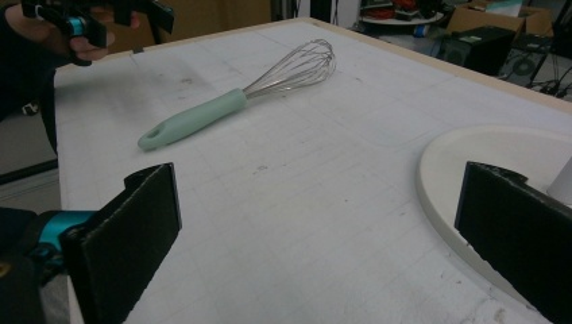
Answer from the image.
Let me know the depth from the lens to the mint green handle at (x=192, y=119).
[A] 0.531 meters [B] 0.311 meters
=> B
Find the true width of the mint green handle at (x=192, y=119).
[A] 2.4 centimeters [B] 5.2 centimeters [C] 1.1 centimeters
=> A
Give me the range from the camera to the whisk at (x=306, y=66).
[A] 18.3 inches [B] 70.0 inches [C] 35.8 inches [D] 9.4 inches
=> A
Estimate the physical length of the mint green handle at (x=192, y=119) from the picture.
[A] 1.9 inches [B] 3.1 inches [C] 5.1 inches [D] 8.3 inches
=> C
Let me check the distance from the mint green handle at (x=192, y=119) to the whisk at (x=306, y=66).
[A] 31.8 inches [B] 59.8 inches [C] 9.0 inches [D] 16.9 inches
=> C
